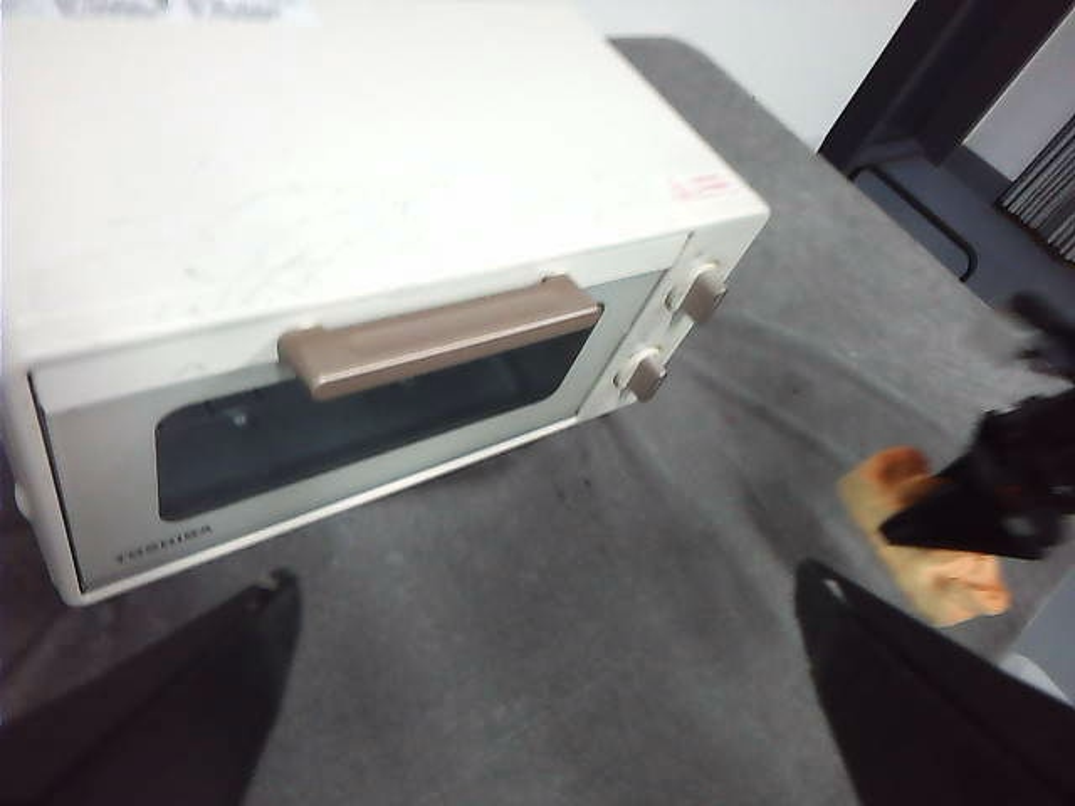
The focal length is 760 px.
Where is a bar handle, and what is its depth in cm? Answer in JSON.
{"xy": [440, 333], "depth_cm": 29.3}
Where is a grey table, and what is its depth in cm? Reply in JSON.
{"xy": [672, 588], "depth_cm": 49.5}
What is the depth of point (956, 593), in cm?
47.7
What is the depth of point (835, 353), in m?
0.72
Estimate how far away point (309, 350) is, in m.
0.27
